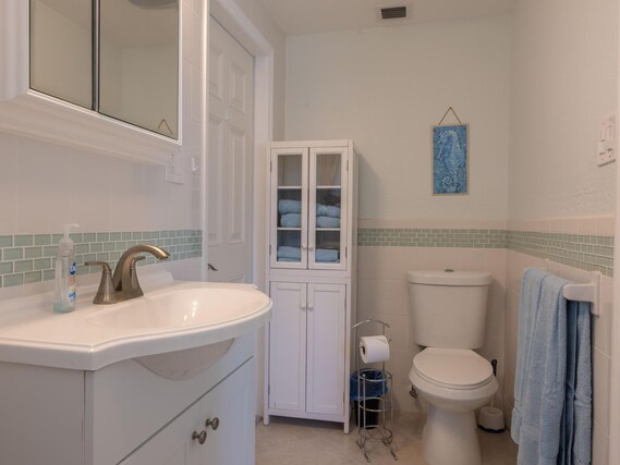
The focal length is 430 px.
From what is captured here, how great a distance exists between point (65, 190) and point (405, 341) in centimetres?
215

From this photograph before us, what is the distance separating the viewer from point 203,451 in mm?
1035

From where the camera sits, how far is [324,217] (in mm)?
2369

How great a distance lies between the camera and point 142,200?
1336 millimetres

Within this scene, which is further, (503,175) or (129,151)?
(503,175)

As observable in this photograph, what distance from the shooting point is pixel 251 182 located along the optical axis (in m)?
2.44

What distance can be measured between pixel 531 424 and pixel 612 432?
1.06ft

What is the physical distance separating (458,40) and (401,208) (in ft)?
3.49

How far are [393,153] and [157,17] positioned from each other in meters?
1.69

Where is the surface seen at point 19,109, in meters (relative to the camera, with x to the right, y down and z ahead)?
(-0.59, -0.25, 0.84)

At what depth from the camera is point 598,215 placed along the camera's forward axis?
1337 millimetres

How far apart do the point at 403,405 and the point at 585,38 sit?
6.97 ft

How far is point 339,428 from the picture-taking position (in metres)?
2.40

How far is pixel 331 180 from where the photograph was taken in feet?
7.79

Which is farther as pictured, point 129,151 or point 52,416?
point 129,151

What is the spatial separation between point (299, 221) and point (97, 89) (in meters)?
1.44

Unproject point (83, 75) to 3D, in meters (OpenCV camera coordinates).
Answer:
(-0.55, -0.38, 1.02)

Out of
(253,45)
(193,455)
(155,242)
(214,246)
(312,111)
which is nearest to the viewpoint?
(193,455)

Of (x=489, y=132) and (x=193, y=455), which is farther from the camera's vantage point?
(x=489, y=132)

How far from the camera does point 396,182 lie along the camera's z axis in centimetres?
267

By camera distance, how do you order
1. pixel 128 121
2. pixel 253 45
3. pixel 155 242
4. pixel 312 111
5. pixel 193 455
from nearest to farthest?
pixel 193 455, pixel 128 121, pixel 155 242, pixel 253 45, pixel 312 111

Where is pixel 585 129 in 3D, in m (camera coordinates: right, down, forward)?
(0.92, -0.35, 1.46)

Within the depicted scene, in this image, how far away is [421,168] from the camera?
2647 millimetres
